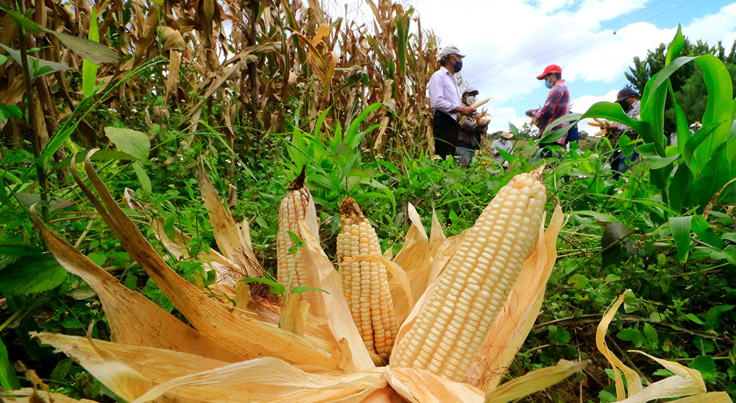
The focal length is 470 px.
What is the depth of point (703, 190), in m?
1.495
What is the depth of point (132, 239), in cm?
101.6
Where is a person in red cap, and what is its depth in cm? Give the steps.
Pixel: (552, 103)
Opposite edges: (545, 156), (555, 65)
Size in the image = sqrt((555 - 545)^2 + (156 - 65)^2) = 92 px
True size: about 97.1 cm
Depth = focal length * true size / size in the image = 470 * 97.1 / 92 = 496.1 cm
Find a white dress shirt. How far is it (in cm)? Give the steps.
Pixel: (444, 92)
Opposite edges: (439, 67), (456, 120)
Size in the image = sqrt((456 - 439)^2 + (120 - 67)^2) = 56 px
True size: about 52.6 cm
Depth = focal length * true size / size in the image = 470 * 52.6 / 56 = 441.5 cm
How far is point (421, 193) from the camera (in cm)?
206.1
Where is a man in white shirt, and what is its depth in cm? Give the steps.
Pixel: (446, 100)
Opposite edges: (442, 158), (448, 45)
Size in the image = sqrt((448 - 442)^2 + (158 - 45)^2) = 113 px
True size: about 112.5 cm
Depth = focal length * true size / size in the image = 470 * 112.5 / 113 = 467.9 cm
